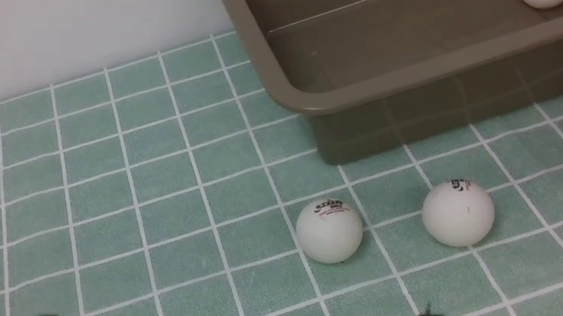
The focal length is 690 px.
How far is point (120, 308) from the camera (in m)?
0.438
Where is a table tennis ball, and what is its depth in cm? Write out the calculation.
Position in the image: (457, 210)
Opposite edges: (458, 179), (458, 247)
Size in the image = 247 - 179 = 68 px
Physical size ≈ 4.0 cm
Distance = focal length × physical size / size in the image = 690 × 4.0 / 68 = 40.6 cm
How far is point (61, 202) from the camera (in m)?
0.507
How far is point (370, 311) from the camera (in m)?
0.406
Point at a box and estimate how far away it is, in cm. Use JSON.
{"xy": [399, 44], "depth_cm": 55.0}
